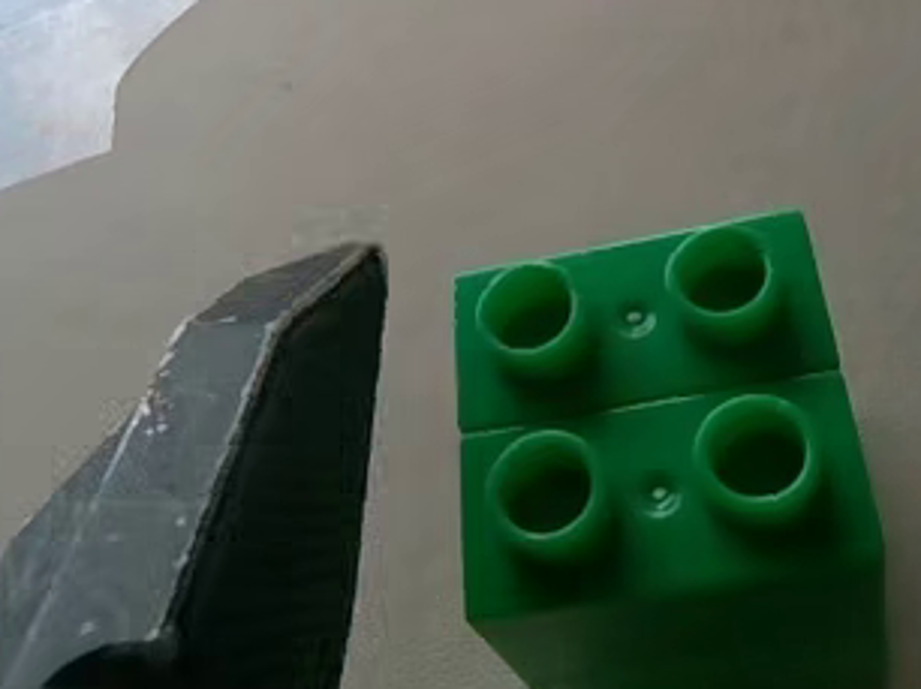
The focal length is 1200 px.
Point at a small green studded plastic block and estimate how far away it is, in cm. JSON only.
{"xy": [666, 464], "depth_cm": 9.5}
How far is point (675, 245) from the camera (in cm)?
10.6
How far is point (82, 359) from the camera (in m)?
0.16
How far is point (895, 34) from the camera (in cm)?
16.3
